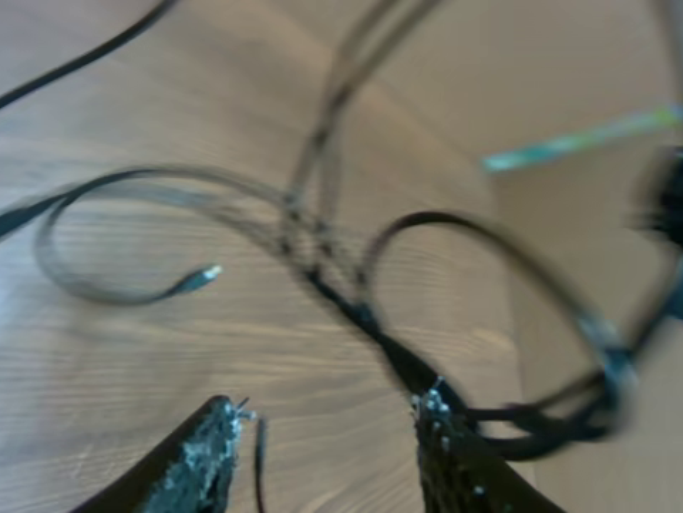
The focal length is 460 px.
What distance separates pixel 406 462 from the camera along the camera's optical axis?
570 mm

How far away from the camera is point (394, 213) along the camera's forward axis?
26.43 inches

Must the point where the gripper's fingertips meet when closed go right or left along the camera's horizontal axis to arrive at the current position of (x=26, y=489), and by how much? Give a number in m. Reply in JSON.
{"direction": "left", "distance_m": 0.175}

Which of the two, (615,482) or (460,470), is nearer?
(460,470)

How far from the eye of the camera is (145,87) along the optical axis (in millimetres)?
370

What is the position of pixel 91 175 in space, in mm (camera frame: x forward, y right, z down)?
(320, -175, -56)

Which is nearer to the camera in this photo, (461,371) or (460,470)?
(460,470)

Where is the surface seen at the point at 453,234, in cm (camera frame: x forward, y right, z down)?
(83.3, 20.0, -3.9)

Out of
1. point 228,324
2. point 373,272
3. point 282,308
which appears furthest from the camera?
point 373,272

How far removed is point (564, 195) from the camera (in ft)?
3.264

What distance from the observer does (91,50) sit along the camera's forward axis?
0.337 meters

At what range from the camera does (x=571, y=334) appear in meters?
0.954

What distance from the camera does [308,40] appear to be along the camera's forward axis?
0.575 metres

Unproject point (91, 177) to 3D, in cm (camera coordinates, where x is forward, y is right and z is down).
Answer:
(31.9, -17.5, -5.5)

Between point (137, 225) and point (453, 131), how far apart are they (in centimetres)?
70.2

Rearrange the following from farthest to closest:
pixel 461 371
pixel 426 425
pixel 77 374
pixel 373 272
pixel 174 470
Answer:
pixel 461 371 > pixel 373 272 > pixel 77 374 > pixel 426 425 > pixel 174 470

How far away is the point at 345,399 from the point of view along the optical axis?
1.633 ft

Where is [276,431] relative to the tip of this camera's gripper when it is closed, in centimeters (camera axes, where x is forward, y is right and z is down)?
(31.5, -5.5, 12.2)

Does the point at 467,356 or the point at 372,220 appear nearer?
the point at 372,220

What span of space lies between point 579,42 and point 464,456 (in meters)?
0.755

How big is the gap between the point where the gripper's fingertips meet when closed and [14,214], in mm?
273

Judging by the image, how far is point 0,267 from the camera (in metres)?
0.264

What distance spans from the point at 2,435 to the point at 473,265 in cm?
77.3

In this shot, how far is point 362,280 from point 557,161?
0.671m

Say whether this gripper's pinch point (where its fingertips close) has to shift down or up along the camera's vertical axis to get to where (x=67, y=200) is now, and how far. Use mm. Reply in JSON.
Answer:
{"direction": "up", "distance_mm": 71}

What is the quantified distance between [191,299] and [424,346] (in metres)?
0.394

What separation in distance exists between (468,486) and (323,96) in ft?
1.864
